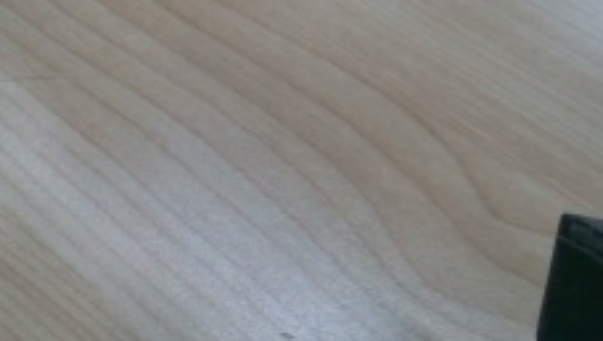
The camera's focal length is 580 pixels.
**Checking: how far is point [239, 109] from point [413, 263]? (in m)**
0.056

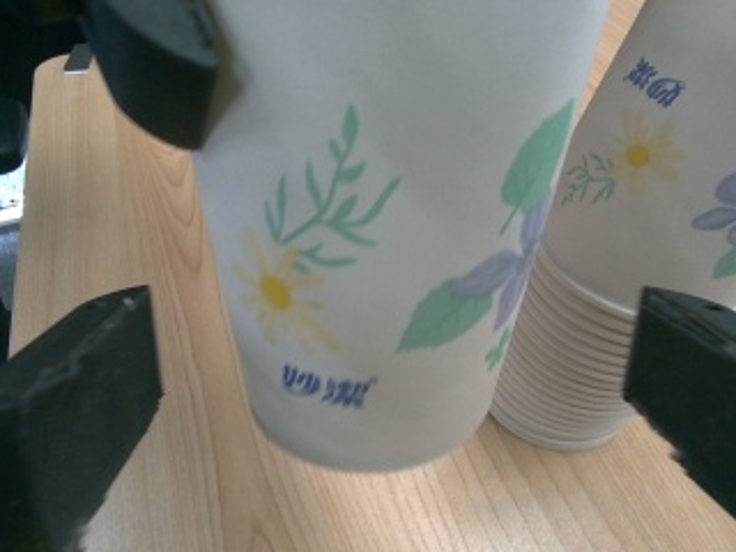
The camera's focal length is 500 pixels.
**Checking: how far is point [313, 491] from point [210, 422]? (in m)**
0.057

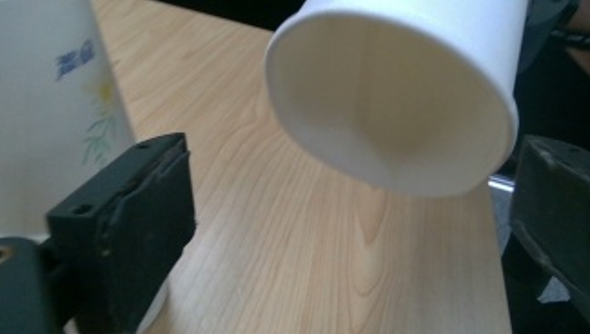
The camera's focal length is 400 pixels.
**Checking: how far is point [373, 253] from point [124, 22]? (in m)**
0.396

